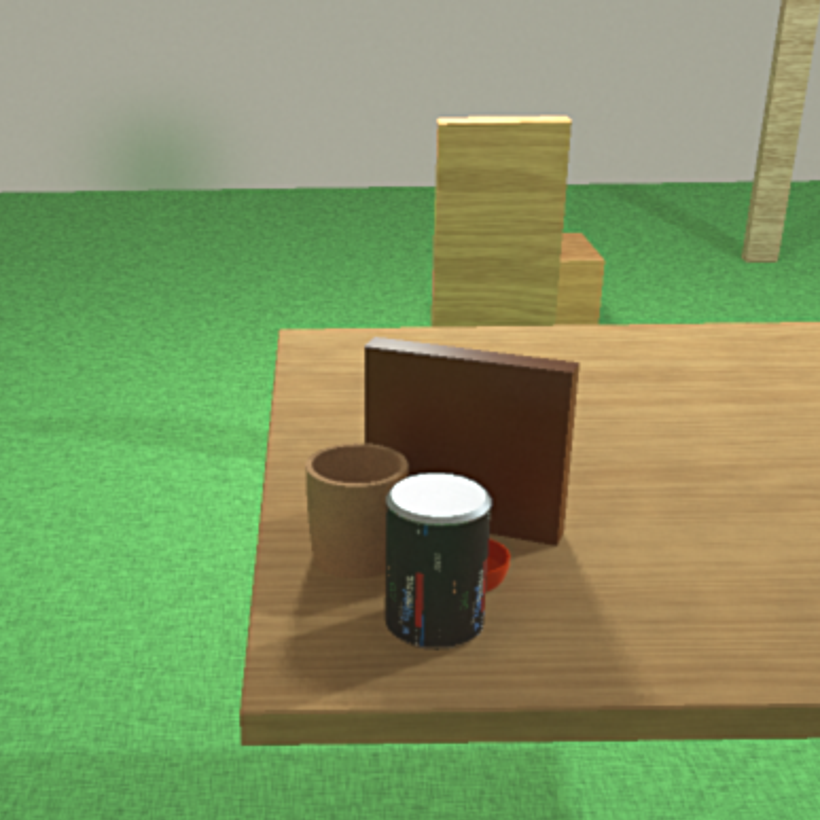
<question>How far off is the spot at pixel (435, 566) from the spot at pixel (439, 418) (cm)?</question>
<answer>20</answer>
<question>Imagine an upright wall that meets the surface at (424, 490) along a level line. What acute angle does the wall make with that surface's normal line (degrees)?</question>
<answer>0</answer>
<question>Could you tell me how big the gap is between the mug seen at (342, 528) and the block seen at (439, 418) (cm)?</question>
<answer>4</answer>
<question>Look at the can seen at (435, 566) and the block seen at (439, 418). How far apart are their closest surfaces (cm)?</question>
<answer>12</answer>
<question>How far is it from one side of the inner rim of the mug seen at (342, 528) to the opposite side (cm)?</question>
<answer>7</answer>
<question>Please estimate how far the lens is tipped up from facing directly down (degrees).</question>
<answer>68</answer>
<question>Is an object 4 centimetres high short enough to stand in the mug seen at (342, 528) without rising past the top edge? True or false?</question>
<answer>True</answer>
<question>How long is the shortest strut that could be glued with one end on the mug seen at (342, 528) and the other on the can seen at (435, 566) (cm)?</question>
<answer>2</answer>
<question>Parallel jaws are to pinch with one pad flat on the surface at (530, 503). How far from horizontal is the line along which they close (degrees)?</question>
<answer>0</answer>
